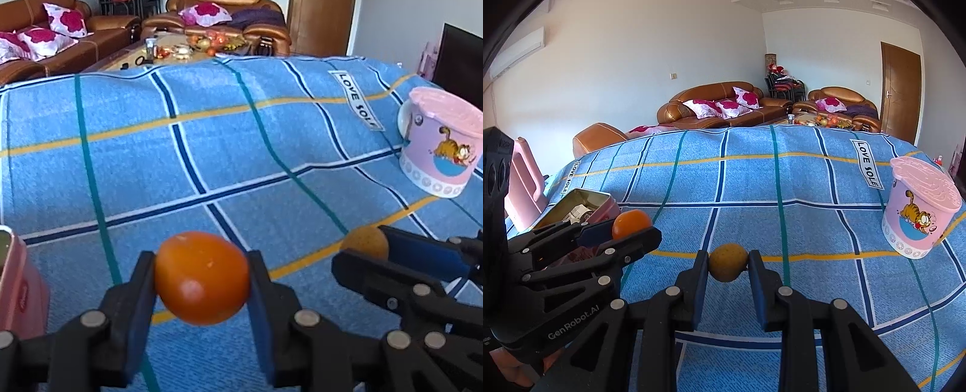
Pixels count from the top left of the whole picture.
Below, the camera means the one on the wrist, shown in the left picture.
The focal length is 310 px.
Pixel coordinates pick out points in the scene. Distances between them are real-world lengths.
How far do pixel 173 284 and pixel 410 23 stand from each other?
3394 millimetres

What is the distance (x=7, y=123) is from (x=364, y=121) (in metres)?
0.367

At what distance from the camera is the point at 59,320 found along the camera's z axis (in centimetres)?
13.8

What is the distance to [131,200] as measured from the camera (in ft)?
0.704

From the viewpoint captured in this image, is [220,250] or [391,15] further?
[391,15]

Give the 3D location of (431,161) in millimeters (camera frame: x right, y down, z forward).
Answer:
(188, -31, 263)

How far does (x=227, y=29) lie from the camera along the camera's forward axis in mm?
2691

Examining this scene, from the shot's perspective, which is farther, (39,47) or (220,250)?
(39,47)

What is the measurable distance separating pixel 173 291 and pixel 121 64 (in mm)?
1664

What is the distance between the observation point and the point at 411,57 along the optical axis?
8.269ft

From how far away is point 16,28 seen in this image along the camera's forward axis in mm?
1731

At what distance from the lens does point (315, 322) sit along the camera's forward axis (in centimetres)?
8.0

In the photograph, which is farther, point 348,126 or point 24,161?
point 348,126

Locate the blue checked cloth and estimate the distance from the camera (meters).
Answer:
(209,150), 0.260 meters

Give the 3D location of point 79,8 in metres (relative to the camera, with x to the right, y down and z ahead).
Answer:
(-1.662, -1.992, 2.511)

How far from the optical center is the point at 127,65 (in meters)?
1.408

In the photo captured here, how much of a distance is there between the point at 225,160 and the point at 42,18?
2881mm

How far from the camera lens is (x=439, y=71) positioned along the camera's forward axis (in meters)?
1.504
